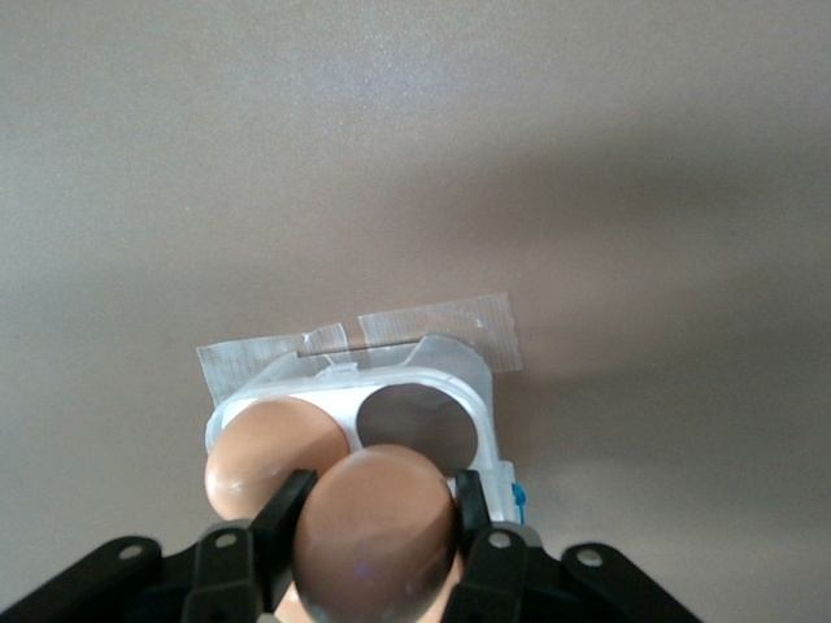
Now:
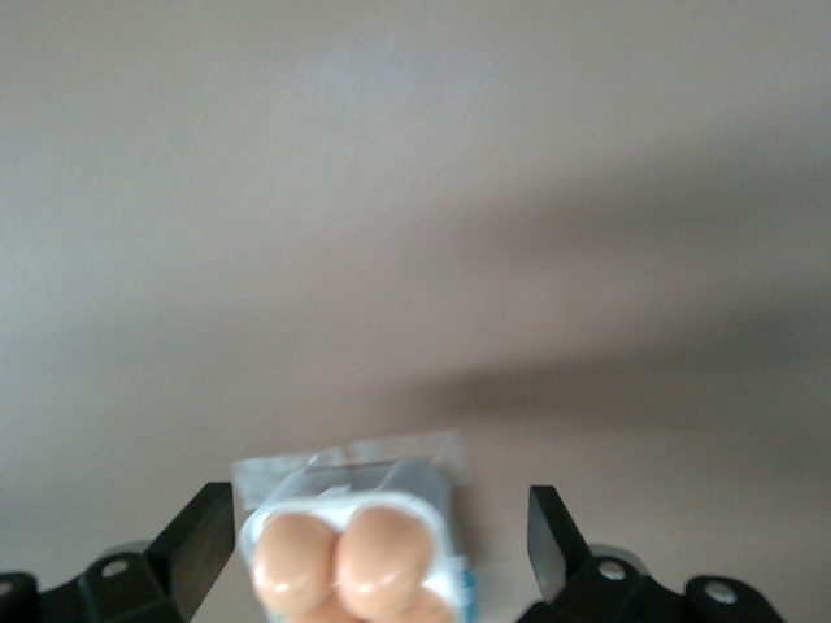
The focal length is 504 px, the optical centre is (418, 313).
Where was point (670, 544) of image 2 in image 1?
[786, 451]
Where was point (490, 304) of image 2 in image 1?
[567, 98]
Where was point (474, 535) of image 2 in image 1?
[518, 441]
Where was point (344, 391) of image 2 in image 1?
[350, 240]
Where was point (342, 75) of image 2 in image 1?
out of view
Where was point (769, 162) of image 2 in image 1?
out of view
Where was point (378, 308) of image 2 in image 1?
[402, 110]
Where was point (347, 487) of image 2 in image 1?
[352, 366]
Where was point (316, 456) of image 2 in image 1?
[310, 334]
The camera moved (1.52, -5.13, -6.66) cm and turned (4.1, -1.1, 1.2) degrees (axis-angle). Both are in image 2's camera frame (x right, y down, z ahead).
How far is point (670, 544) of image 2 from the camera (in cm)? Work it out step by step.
Same point in image 1: (786, 451)
Lens distortion: small
With the camera's turn undone = (786, 451) rotated by (-4.1, 1.1, -1.2) degrees = (813, 485)
Disparity in x = 813 − 670 = 143 px
Pixels from centre = 813 − 418 = 395 px
Depth = (focal length × move right − pixels from centre × move ahead) / disparity = (504 × 1.52 − 395 × (-6.66)) / 143 = (766.08 − (-2630.7)) / 143 = 3396.78 / 143 = 23.8 cm
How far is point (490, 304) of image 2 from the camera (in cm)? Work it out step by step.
Same point in image 1: (567, 98)
Lens distortion: small
With the camera's turn undone = (567, 98) rotated by (-4.1, 1.1, -1.2) degrees = (569, 135)
Disparity in y = 135 − 304 = -169 px
Pixels from centre = 135 − 313 = -178 px
Depth = (focal length × move down − pixels from centre × move ahead) / disparity = (504 × (-5.13) − (-178) × (-6.66)) / (-169) = (-2585.52 − 1185.48) / (-169) = -3771 / (-169) = 22.3 cm
